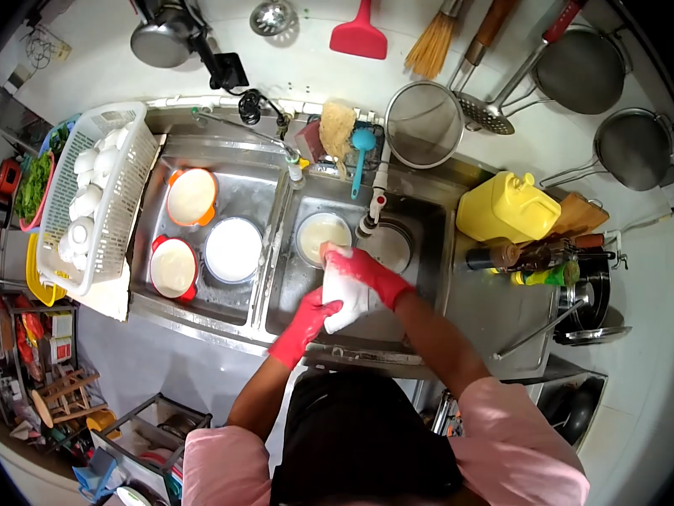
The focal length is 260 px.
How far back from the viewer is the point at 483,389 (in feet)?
0.902

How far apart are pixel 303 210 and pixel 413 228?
39.9 cm

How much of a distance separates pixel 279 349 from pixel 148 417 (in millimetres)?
1586

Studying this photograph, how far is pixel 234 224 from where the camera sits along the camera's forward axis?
1186 millimetres

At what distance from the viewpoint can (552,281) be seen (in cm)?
52.0

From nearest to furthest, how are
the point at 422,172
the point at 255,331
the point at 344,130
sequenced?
the point at 344,130, the point at 255,331, the point at 422,172

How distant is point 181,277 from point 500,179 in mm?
1012

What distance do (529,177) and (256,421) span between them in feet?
2.317

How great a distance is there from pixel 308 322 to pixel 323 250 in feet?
0.544

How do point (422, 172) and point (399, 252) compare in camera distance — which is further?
point (399, 252)

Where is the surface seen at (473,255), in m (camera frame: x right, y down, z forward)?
(0.419, 0.008, 0.719)

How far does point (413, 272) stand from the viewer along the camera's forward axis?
902 millimetres

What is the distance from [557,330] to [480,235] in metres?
0.656

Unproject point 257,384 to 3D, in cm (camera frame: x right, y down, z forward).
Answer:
(-14.8, 24.3, 41.9)

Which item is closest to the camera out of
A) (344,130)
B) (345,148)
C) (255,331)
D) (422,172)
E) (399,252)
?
(344,130)

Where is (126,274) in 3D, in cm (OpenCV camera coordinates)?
(-68.0, 6.9, 63.0)

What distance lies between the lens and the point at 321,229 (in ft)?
2.929

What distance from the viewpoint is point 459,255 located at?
71.6cm

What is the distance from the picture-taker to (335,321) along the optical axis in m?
0.571

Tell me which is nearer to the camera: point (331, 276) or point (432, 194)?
point (331, 276)

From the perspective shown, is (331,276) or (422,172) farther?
(422,172)

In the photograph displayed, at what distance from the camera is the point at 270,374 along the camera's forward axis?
1.428 feet

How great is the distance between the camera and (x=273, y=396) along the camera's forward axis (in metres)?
0.420
